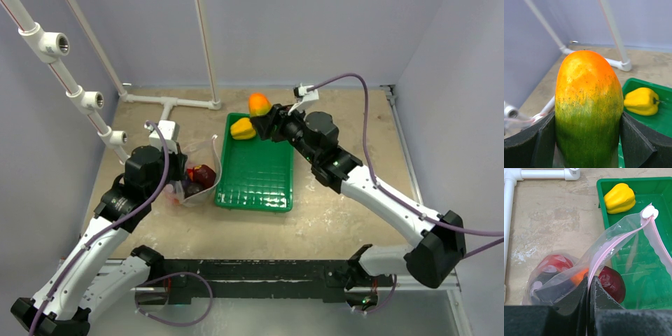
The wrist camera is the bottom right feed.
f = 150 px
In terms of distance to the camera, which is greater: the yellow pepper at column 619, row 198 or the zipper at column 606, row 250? yellow pepper
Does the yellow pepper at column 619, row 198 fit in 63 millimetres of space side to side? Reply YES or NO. NO
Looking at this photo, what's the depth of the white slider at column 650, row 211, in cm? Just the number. 15.9
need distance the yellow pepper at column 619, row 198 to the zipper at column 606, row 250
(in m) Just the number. 0.302
